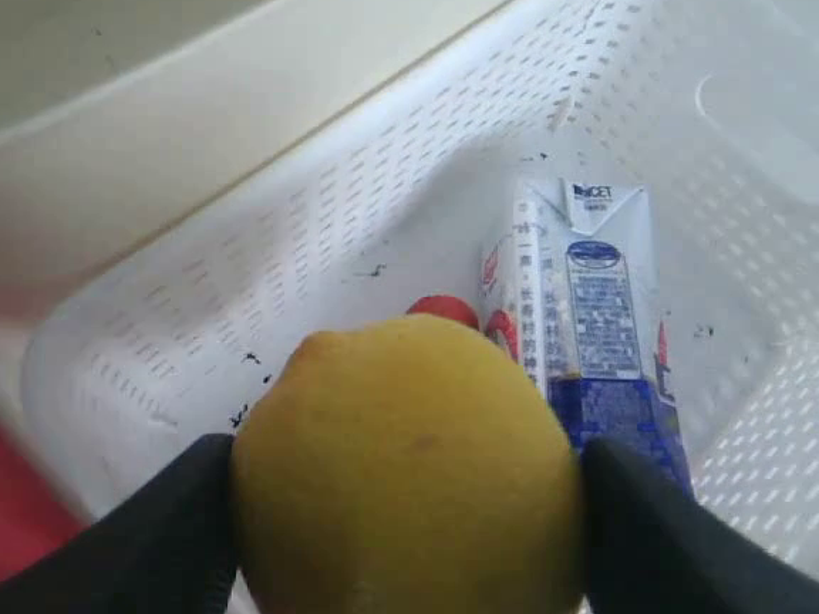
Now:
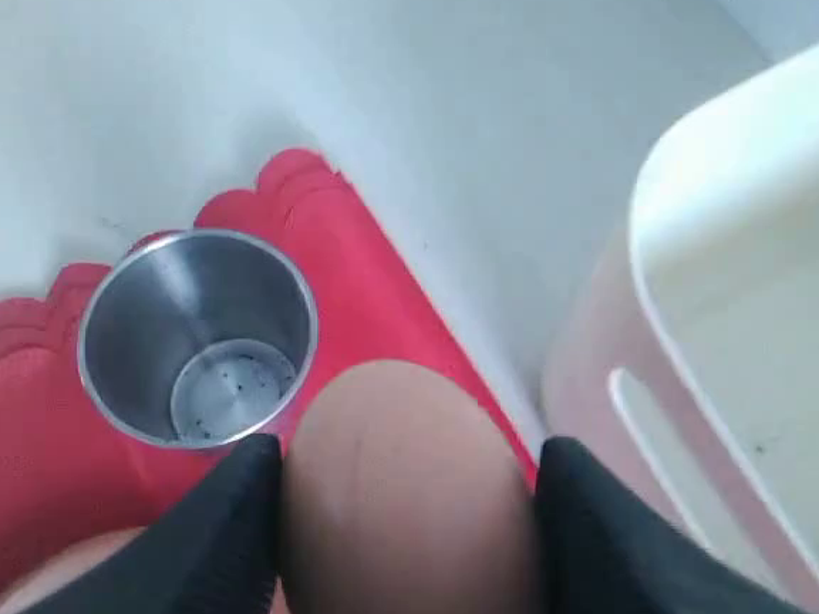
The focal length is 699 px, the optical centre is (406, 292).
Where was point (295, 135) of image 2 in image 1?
out of view
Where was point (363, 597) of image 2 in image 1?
moved
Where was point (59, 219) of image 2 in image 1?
out of view
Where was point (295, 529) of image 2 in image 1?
on the gripper
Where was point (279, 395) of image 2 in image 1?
out of view
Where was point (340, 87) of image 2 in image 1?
out of view
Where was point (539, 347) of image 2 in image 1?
out of view
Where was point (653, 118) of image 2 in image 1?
out of view
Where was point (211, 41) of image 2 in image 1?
out of view
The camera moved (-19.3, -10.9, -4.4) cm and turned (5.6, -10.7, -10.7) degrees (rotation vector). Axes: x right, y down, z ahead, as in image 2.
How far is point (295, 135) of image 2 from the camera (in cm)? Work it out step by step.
In image 1: out of view, so can't triangulate
Depth by eye ≈ 37.2 cm
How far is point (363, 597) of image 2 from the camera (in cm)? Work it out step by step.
In image 1: it moved, so can't triangulate
Depth by eye ≈ 9.4 cm
